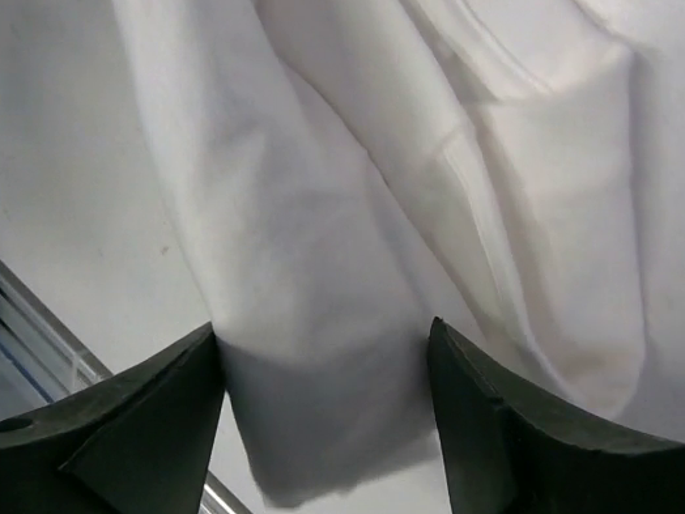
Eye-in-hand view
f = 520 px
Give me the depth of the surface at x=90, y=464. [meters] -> ~0.071 meters
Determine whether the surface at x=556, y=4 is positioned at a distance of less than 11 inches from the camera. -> Yep
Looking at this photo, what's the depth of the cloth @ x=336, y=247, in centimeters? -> ~13.2 centimeters
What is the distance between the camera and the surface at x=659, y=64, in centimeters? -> ~12.0 centimeters
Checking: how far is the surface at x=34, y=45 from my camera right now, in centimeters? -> ~26.5 centimeters
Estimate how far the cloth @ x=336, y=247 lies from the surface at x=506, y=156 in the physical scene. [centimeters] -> ~5.6 centimeters
